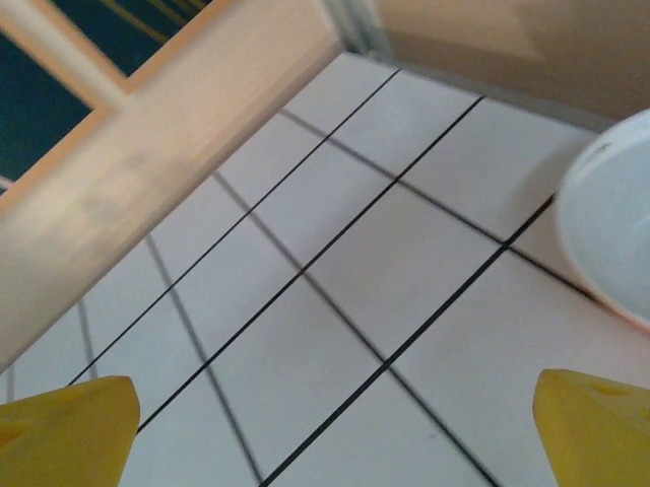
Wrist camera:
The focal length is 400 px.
Prompt: Camera-to-point <211, 157> range? Answer in m. Tell me briefly.
Response: In camera coordinates, point <211, 157> has a depth of 0.462 m.

Prompt: For this image, determine the depth of point <158, 181>. Answer in m. Tell me briefly.
Response: In camera coordinates, point <158, 181> has a depth of 0.445 m.

Prompt: Give an estimate of the distance between point <278, 156> and point <158, 181>. Answer in m. Tell me briefly.
Response: distance from point <278, 156> to point <158, 181> is roughly 0.149 m

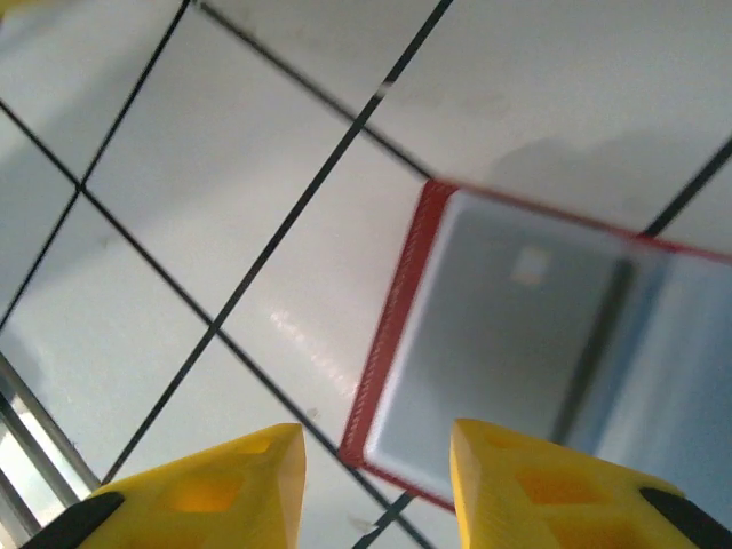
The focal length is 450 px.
Prompt: Camera-to-point <412, 478> range? Answer in m. Tell me briefly.
Response: In camera coordinates, point <412, 478> has a depth of 0.152 m.

Prompt: For this image, determine the depth of point <104, 395>. Answer in m. Tell me briefly.
Response: In camera coordinates, point <104, 395> has a depth of 0.207 m.

Prompt: Give an estimate of the distance between point <390, 119> and point <412, 478>. Answer in m. Tell me briefly.
Response: distance from point <390, 119> to point <412, 478> is roughly 0.125 m

